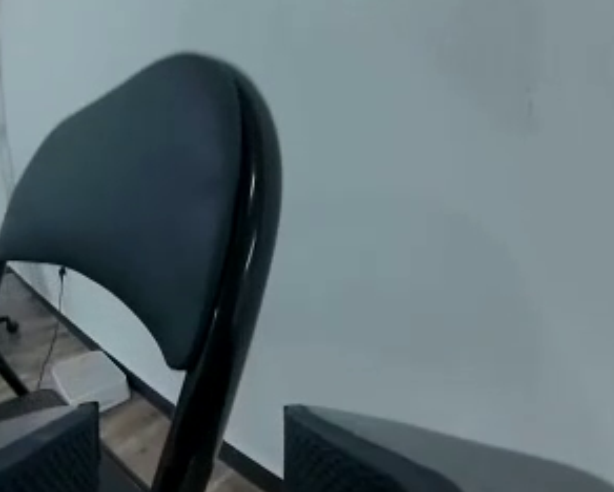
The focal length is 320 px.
How much more distant than pixel (364, 196) is pixel (32, 354)?
1. 55.4 cm 2. 27.2 cm
Answer: 1
Tell me how far into the scene pixel (297, 148) sits, measured from the camera.
1. 29.3 cm 2. 10.8 cm 3. 17.8 cm 4. 48.1 cm
Answer: 4
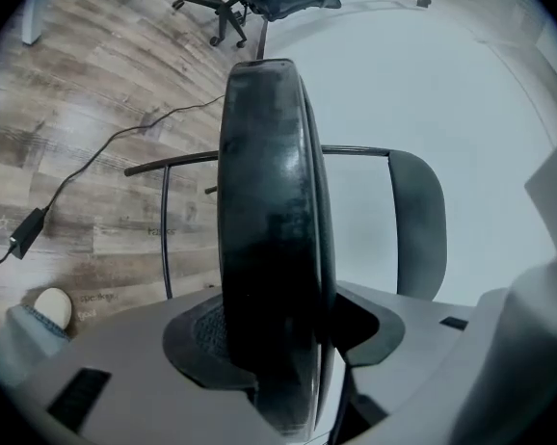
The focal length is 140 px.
Tell me how far into the scene pixel (372, 208) sits, measured from the camera.
1. 28.5 cm 2. 55.7 cm
Answer: 2
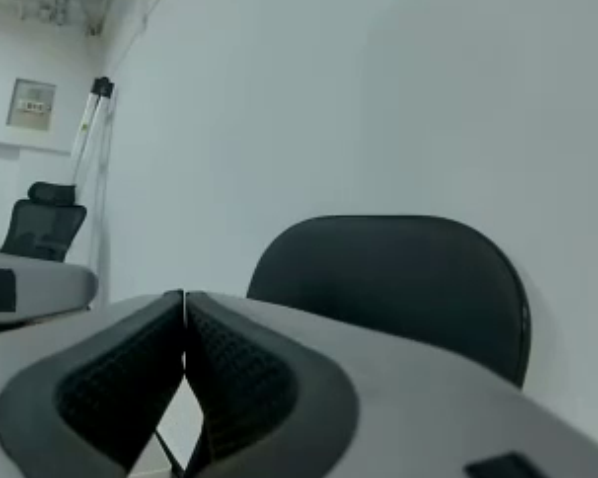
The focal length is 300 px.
Tell me how far into the scene pixel (283, 72) sits, measured from the camera.
1. 104.6 cm 2. 61.3 cm 3. 178.4 cm 4. 35.9 cm
Answer: 2
